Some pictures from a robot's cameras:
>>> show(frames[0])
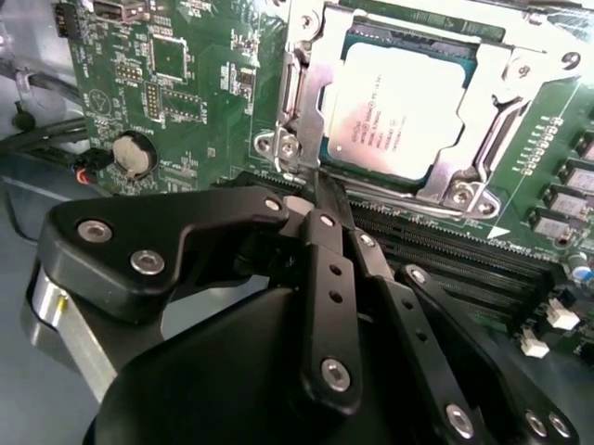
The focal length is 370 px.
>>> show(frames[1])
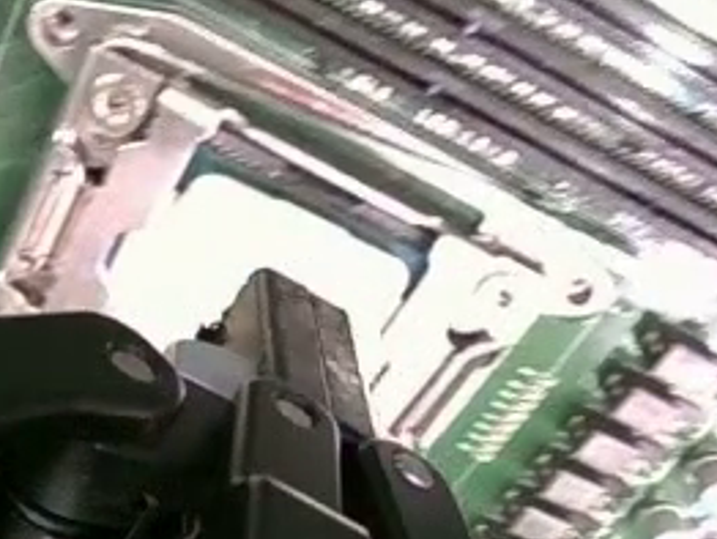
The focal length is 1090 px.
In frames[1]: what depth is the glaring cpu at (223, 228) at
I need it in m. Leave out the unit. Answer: 0.176
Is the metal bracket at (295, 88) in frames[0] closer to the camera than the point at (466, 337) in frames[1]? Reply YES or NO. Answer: YES
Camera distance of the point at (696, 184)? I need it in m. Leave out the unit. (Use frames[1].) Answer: 0.180
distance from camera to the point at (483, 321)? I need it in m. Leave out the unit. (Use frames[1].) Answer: 0.188
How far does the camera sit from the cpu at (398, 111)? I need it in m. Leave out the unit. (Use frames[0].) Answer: 0.128
